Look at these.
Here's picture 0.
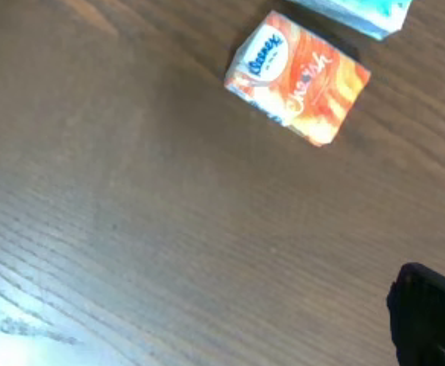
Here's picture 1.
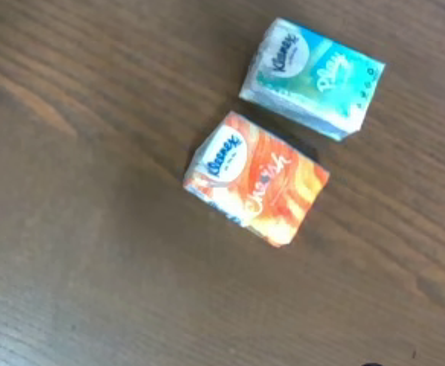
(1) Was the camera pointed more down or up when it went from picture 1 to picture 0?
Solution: Down.
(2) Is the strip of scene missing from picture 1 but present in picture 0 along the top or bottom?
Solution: Bottom.
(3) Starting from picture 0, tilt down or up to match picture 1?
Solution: Up.
